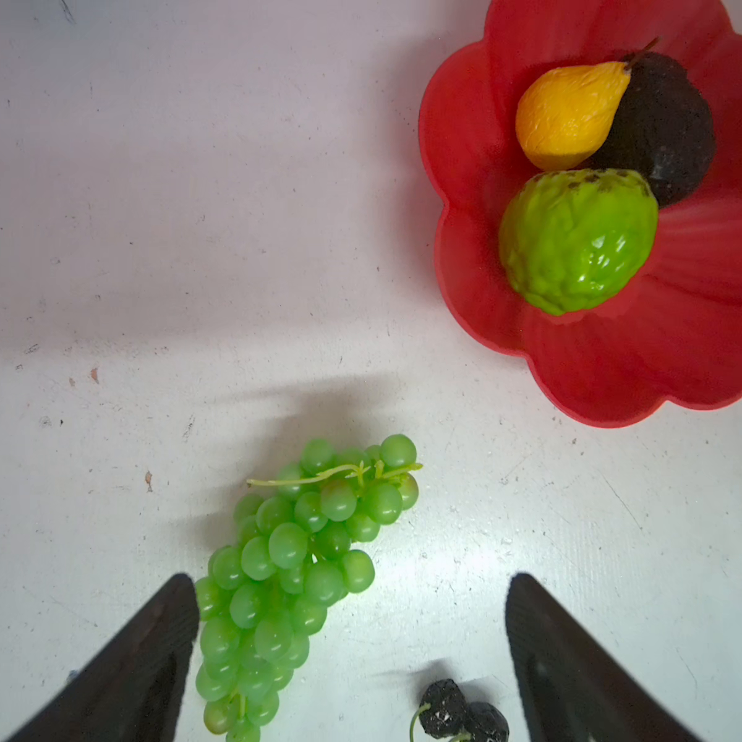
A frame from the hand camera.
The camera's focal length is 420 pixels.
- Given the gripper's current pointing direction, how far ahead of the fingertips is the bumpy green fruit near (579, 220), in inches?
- about 6.0 inches
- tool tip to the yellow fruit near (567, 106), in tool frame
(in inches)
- right by 5.0 inches, up by 4.1 inches, forward by 8.2 inches
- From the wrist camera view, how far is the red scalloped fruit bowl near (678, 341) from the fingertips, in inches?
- about 11.1 inches
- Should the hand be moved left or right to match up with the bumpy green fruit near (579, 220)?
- right
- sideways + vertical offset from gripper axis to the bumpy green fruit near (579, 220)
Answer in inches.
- right by 4.6 inches, up by 2.2 inches
